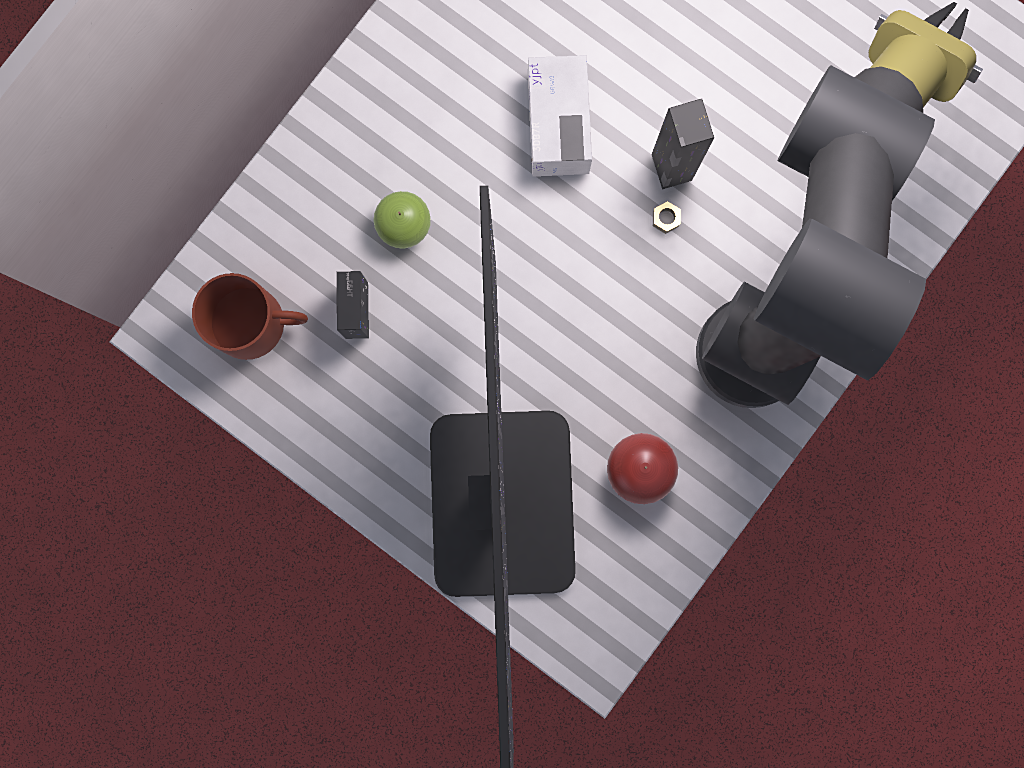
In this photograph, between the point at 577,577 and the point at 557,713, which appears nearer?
the point at 577,577

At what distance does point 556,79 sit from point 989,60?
548 millimetres

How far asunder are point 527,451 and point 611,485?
111 mm

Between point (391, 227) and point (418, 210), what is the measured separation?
0.038 meters

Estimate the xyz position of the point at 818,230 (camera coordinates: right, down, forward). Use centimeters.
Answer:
(26.1, -13.1, 118.3)

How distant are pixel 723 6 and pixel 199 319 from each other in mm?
754

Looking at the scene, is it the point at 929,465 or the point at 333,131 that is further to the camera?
the point at 929,465

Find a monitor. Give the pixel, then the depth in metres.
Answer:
(525, 495), 1.677 metres

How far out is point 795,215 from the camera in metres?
1.716

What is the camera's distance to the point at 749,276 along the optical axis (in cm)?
171.0

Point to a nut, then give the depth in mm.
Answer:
(666,208), 1704 mm

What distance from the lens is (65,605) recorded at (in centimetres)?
256.4

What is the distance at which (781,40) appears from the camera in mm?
1736

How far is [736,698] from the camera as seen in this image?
254.2 centimetres

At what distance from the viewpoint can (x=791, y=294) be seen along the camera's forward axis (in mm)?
1169

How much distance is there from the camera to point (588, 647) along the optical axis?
1670 mm

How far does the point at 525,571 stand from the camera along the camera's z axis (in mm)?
1669

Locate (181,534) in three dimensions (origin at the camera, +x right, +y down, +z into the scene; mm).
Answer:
(-612, 279, 2574)

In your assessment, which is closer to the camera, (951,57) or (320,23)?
(951,57)
